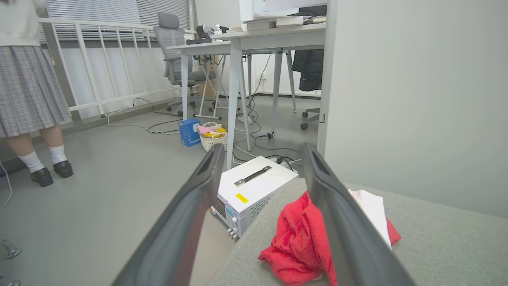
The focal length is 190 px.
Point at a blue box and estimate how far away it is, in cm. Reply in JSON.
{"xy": [187, 126], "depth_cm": 150.6}
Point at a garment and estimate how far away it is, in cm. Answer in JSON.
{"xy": [37, 113], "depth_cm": 96.5}
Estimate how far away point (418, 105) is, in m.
0.515
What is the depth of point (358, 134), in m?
0.633
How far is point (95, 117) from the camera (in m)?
2.155
